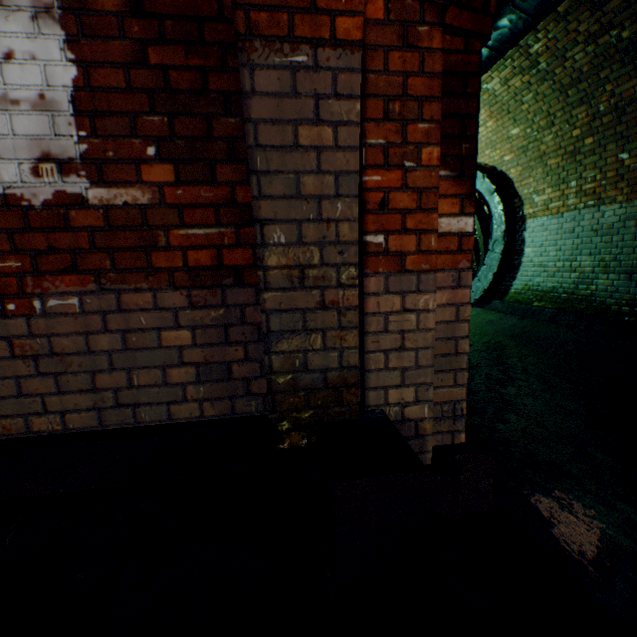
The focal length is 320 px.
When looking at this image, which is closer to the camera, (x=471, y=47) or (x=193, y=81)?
(x=193, y=81)

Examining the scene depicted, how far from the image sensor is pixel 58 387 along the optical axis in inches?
58.0

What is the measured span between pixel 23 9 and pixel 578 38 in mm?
5864

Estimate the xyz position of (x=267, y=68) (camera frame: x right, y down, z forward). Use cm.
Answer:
(-19, -94, 119)

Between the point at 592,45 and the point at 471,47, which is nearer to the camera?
the point at 471,47

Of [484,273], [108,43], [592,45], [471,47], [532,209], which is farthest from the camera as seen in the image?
[484,273]

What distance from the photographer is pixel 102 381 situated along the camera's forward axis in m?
1.50

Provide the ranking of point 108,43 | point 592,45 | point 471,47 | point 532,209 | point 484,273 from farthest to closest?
point 484,273, point 532,209, point 592,45, point 471,47, point 108,43

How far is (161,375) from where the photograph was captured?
1.53 metres

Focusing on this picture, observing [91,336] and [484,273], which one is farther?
[484,273]

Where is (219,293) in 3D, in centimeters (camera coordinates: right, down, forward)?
(-47, -12, 150)

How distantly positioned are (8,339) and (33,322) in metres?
0.13

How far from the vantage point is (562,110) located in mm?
4922

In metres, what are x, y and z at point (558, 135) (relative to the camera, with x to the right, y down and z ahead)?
(3.91, -2.97, 5.18)

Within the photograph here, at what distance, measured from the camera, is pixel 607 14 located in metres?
3.73

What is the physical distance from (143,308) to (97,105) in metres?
0.85

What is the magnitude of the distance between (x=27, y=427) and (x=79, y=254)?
0.85m

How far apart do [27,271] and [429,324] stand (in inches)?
72.0

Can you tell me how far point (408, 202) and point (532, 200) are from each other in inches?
239

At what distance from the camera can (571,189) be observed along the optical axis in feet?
17.1

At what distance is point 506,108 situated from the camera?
5.66 meters

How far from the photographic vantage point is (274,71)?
3.93 feet

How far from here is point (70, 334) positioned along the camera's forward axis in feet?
4.74
